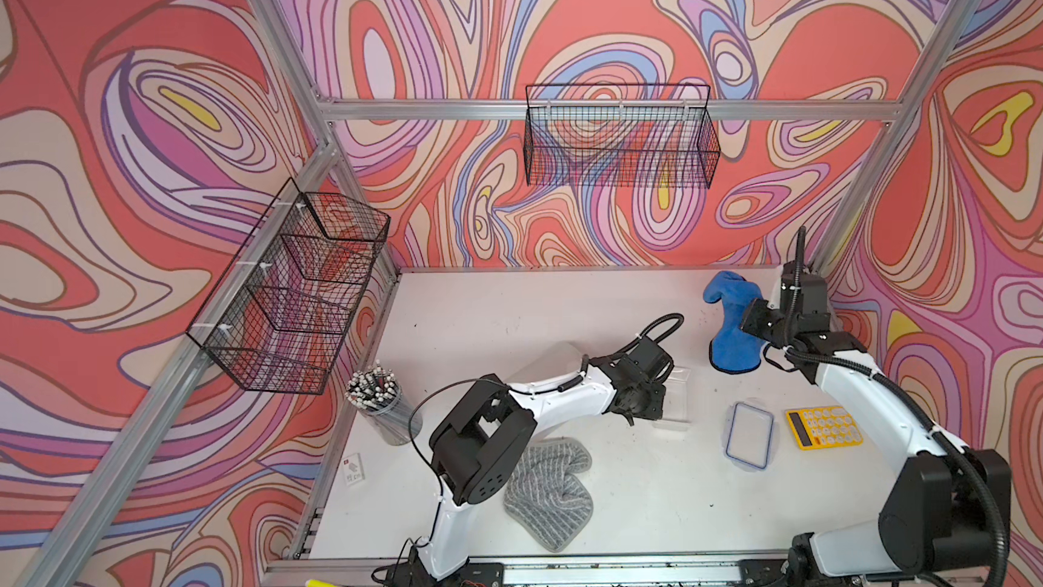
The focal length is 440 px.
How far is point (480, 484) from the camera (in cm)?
49.3
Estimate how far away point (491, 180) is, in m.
1.053
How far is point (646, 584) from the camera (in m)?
0.762
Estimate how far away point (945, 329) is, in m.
0.820
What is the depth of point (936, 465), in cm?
43.0
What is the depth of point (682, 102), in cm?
91.1
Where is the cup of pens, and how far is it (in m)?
(381, 392), 0.785 m
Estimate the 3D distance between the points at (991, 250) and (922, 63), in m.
0.390
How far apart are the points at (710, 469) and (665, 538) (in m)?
0.162
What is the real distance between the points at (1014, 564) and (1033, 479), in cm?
15.2
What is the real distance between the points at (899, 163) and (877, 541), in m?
0.796
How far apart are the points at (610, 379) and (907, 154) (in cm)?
80.6
